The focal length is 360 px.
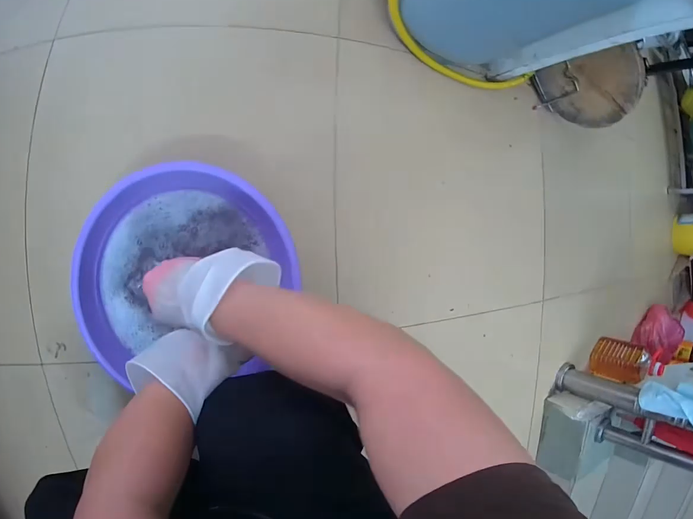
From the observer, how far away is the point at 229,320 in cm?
31.1

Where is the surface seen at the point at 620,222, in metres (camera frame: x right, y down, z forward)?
(1.028, -0.150, 1.089)

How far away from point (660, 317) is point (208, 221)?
169.1 cm

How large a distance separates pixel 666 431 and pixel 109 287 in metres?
1.313

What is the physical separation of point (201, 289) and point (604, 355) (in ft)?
4.073

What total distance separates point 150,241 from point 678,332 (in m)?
1.940

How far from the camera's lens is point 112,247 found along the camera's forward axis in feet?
1.552

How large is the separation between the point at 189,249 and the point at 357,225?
0.322 metres

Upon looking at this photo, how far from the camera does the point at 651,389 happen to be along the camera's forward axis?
24.66 inches

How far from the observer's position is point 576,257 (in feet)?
3.188

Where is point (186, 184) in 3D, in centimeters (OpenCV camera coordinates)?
(-24.6, -11.4, 50.9)

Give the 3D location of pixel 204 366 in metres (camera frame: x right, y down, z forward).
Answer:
(-0.141, 0.101, 0.324)

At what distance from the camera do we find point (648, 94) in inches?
46.76

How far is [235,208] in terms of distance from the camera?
537 mm

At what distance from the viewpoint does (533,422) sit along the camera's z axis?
0.945m

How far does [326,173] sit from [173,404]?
513 mm

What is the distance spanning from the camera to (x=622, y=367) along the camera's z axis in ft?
3.036

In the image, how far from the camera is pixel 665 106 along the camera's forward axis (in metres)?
1.240
